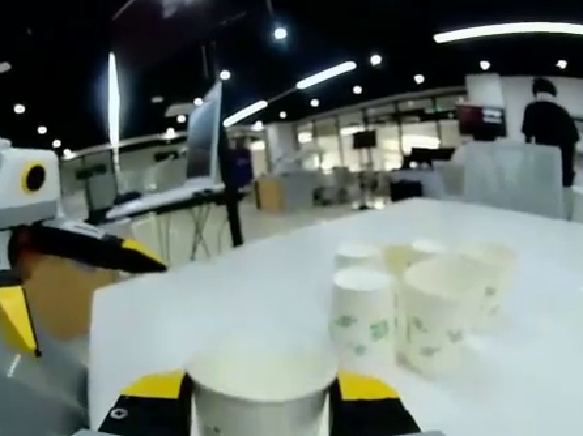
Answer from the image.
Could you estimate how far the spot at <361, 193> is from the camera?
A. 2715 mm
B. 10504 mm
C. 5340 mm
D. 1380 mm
C.
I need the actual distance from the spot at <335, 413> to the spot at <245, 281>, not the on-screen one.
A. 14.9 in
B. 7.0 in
A.
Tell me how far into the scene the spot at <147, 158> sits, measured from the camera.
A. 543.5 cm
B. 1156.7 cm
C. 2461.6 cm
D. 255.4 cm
A.
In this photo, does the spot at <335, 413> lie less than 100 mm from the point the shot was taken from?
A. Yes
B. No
A.
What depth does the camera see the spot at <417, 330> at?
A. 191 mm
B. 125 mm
A.
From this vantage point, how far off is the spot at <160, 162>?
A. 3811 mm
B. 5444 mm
B.
